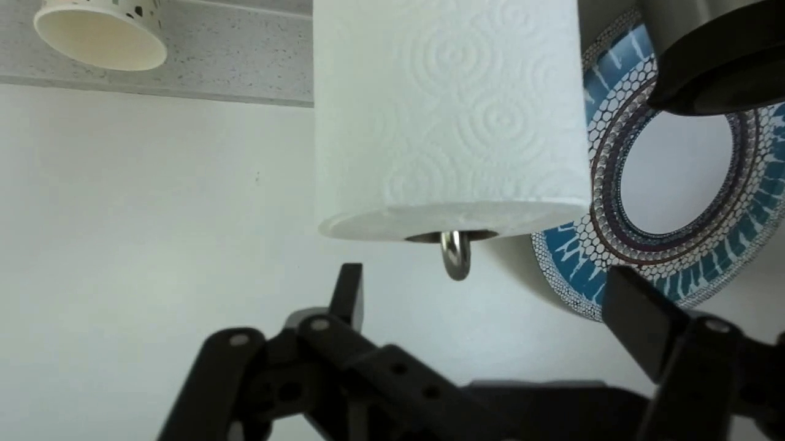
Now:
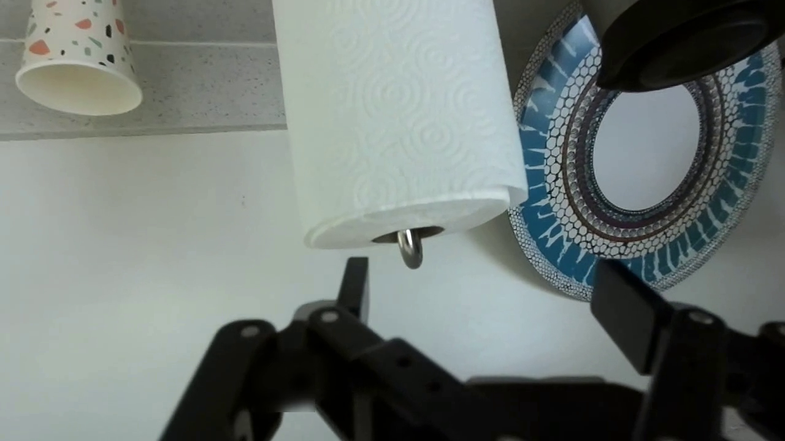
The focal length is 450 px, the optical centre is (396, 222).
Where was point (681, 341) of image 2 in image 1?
on the gripper
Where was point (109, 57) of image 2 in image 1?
[137, 9]
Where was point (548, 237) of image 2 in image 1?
[565, 252]
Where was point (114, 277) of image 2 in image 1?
[114, 242]
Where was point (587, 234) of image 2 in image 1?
[604, 252]
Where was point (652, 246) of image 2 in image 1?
[666, 271]
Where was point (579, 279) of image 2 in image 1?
[589, 297]
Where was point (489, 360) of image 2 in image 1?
[488, 369]
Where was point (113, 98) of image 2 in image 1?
[135, 54]
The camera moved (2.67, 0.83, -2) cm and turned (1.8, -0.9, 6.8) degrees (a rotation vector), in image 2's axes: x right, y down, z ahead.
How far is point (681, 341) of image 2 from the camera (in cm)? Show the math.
Match in image 1: it moves with the camera, so can't triangulate
Estimated depth: about 10.1 cm
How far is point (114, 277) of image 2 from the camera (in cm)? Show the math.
Match in image 1: (114, 242)
Lens distortion: small
Without the rotation = (114, 242) rotated by (-1.8, 0.9, -6.8) degrees = (128, 289)
Shift in x = 128 - 114 = 14 px
Pixels from centre = 128 - 396 = -268 px
Depth = (focal length * move right - pixels from centre * move ahead) / shift = (450 * 2.67 - (-268) * (-2)) / 14 = (1201.5 - 536) / 14 = 665.5 / 14 = 47.5 cm
